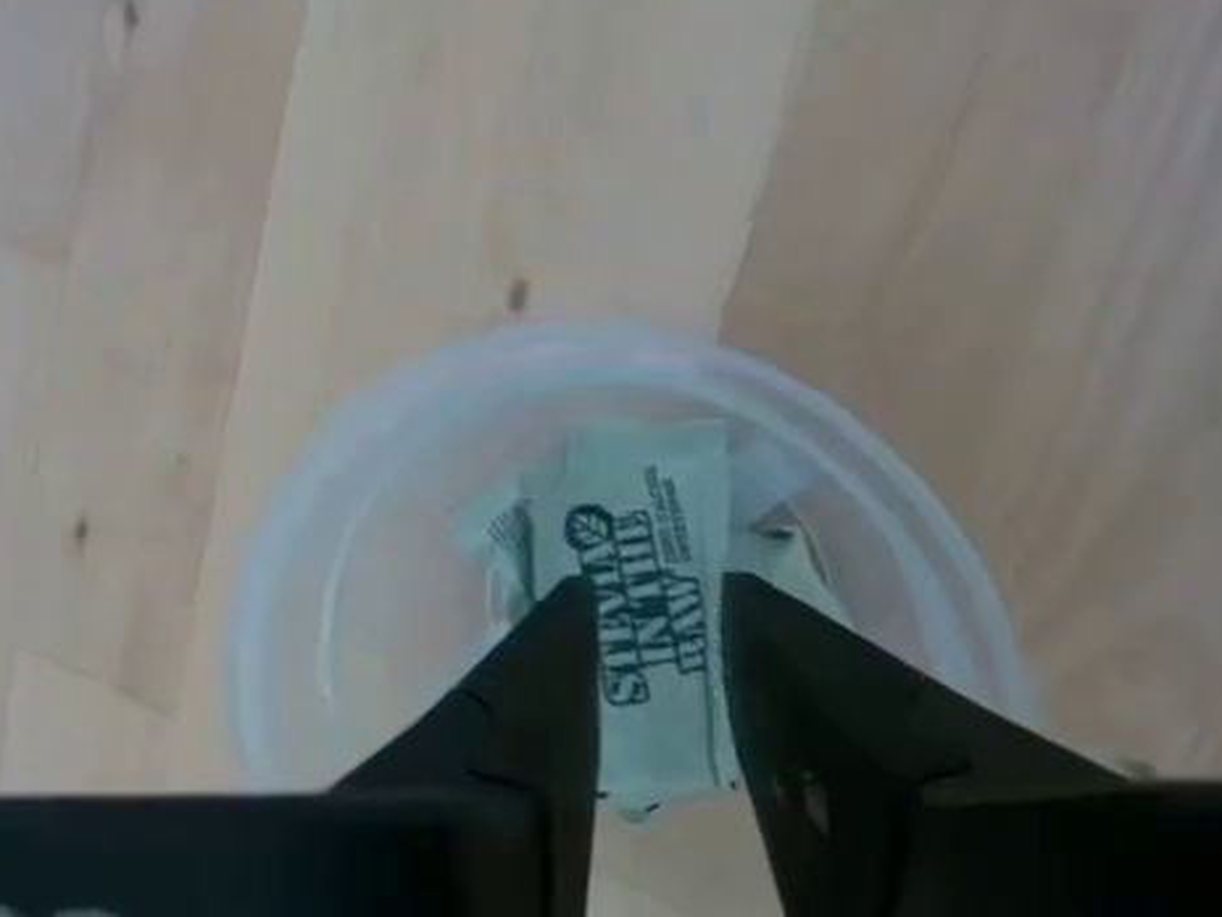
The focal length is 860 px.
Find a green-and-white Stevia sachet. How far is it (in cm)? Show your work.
Position in the image: (651, 533)
Edges: (624, 422), (647, 811)
Size in the image = √((647 - 624)² + (811 - 422)²) = 390 px
Real size ≈ 6.0 cm
Depth = focal length · real size / size in the image = 860 · 6.0 / 390 = 13.2 cm
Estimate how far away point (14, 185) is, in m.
0.186
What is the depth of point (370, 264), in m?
0.166
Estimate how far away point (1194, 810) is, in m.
0.035
